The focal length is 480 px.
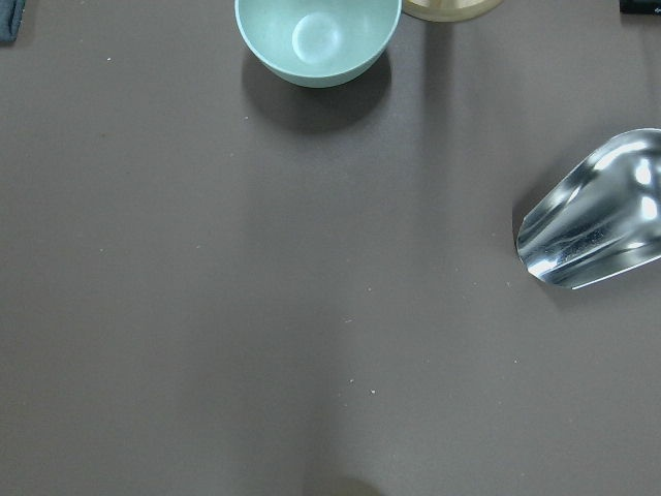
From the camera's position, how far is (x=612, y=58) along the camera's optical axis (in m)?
0.418

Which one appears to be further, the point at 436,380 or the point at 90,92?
the point at 90,92

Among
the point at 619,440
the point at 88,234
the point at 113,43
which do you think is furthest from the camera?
the point at 113,43

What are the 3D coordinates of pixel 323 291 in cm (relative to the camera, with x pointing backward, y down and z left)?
(-40.1, 3.8, 0.7)

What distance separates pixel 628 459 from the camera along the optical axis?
369 millimetres

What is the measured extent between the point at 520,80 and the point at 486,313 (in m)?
0.207

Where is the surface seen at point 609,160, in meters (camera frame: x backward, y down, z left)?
(-0.372, -0.067, -0.217)

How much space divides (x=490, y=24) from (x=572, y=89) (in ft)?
0.306

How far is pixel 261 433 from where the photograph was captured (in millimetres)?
386

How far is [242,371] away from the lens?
0.394 m

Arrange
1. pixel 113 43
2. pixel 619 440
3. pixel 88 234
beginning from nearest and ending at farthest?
pixel 619 440 → pixel 88 234 → pixel 113 43

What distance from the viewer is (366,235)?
16.00 inches

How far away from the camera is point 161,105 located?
433 mm

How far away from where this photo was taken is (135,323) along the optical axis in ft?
1.326

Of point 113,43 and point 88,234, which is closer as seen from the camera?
point 88,234

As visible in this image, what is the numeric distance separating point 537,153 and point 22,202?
1.493 ft

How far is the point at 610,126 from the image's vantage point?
16.12 inches

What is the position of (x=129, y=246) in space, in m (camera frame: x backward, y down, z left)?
(-0.415, 0.000, 0.176)

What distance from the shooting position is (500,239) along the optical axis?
0.400 meters

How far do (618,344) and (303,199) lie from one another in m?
0.283

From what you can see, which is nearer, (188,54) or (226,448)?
(226,448)

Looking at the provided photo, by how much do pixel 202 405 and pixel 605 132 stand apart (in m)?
0.410

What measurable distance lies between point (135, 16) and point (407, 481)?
1.560ft
